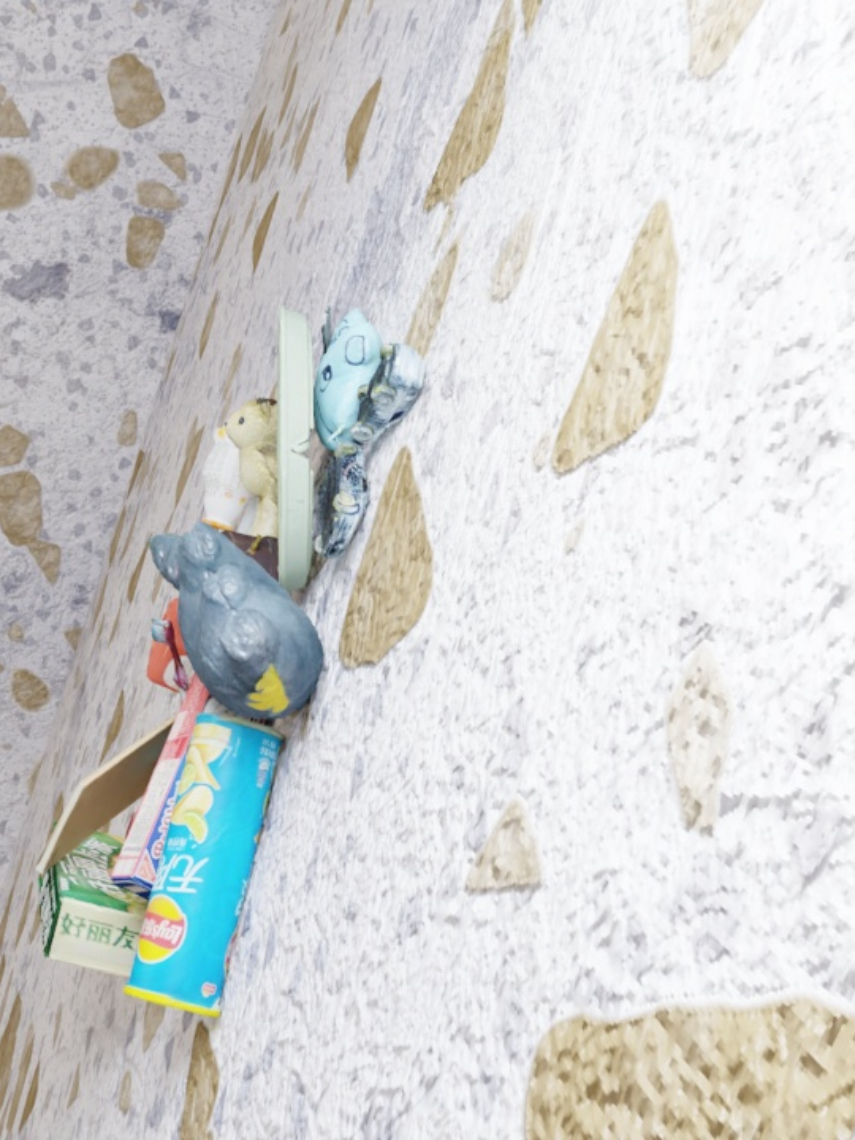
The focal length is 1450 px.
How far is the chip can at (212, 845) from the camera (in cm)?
106.8
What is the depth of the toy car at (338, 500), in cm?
106.1
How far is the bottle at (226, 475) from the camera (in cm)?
151.1
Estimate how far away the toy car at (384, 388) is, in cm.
102.8
